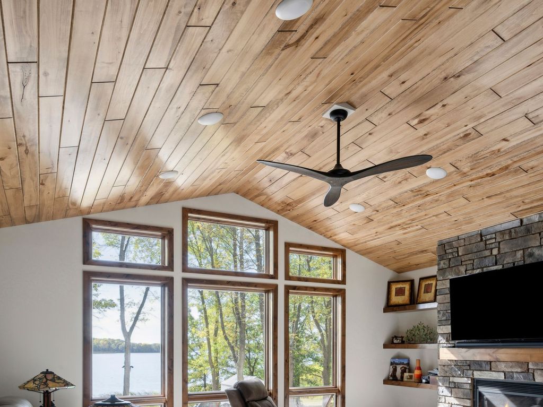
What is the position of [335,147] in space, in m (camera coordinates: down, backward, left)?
(-0.55, -5.43, -0.62)

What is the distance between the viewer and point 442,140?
4932mm

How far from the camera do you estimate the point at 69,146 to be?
12.9 feet

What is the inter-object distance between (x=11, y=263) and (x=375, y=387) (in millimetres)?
5202

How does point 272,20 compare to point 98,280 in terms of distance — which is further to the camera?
point 98,280

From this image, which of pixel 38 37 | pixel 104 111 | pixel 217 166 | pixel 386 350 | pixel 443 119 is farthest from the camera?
pixel 386 350

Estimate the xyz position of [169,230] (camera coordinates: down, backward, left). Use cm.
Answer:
(33, -681, 125)

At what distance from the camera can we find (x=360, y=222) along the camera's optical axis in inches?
283

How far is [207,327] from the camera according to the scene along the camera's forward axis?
6941 mm

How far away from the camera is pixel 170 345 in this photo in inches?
257

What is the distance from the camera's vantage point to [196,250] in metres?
7.05

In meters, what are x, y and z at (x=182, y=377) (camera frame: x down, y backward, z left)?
(2.04, -6.53, 1.05)

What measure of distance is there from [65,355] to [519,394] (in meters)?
4.73

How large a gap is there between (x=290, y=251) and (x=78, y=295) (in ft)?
9.60

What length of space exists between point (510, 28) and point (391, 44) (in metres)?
0.75

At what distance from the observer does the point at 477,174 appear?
532cm

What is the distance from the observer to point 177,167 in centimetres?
537

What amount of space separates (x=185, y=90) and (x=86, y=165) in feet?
4.63

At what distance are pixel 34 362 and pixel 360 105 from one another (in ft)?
13.7

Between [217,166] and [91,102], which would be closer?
[91,102]

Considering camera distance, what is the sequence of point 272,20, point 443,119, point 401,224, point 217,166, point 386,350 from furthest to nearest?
1. point 386,350
2. point 401,224
3. point 217,166
4. point 443,119
5. point 272,20

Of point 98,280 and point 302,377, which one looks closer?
point 98,280

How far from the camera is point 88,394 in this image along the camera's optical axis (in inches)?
235
